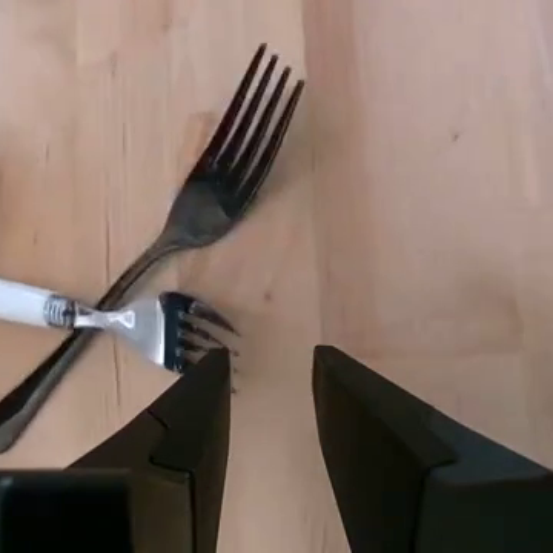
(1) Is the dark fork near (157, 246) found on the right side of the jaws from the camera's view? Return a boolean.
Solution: false
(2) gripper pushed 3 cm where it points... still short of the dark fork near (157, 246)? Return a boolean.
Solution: true
